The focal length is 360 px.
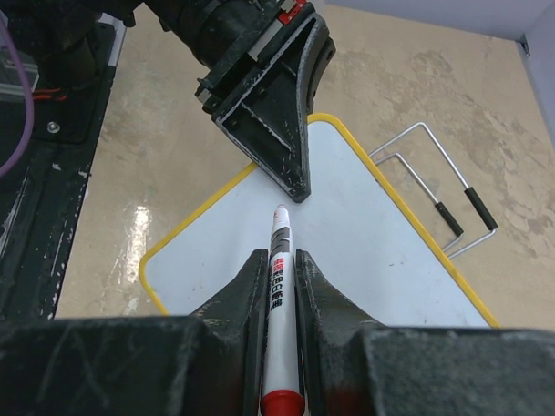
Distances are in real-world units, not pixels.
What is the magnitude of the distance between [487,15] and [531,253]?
48.0 centimetres

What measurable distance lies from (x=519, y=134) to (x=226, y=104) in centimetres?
56.2

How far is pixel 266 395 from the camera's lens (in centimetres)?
7.9

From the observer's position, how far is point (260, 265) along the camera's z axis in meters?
0.121

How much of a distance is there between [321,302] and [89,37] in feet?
1.699

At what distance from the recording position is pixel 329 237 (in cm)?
24.5

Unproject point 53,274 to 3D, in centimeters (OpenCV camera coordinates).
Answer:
(-23.3, 6.9, 37.3)

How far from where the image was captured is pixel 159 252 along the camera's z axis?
0.292 metres

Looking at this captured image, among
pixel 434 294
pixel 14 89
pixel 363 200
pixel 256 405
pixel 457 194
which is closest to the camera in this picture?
pixel 256 405

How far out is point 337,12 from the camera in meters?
0.631

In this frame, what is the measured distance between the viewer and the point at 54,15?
347 mm

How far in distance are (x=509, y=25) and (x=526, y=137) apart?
277 mm

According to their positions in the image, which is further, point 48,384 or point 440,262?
point 440,262

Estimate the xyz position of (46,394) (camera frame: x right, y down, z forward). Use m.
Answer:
(-0.019, 0.016, 0.030)

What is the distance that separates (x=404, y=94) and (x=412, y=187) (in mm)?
172

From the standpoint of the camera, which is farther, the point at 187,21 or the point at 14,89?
the point at 14,89

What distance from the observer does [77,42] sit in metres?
0.407

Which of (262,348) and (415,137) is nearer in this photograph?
(262,348)

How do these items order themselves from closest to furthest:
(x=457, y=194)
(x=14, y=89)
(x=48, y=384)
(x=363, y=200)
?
(x=48, y=384)
(x=363, y=200)
(x=14, y=89)
(x=457, y=194)

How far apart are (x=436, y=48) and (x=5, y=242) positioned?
70.7 centimetres

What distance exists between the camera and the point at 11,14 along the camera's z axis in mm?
344

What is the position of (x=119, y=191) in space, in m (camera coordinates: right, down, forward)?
(-0.185, -0.019, 0.425)

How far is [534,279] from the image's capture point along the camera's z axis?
1.567ft
